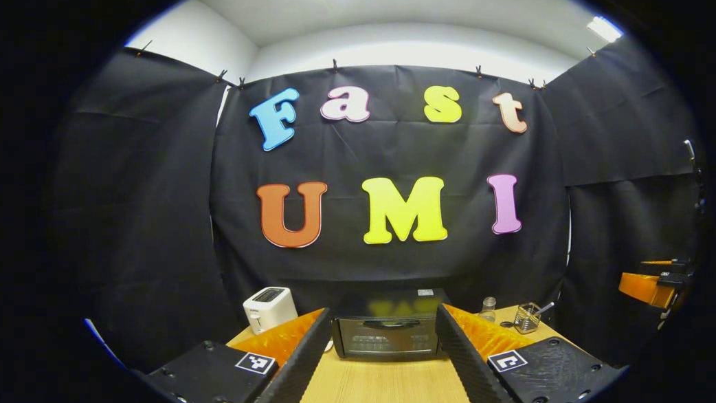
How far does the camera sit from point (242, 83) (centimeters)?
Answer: 93.7 cm
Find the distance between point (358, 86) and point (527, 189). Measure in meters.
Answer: 0.958 m
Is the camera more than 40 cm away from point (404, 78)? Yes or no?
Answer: yes
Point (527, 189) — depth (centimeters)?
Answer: 78.7 cm
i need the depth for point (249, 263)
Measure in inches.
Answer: 31.5 in
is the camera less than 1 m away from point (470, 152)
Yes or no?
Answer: yes
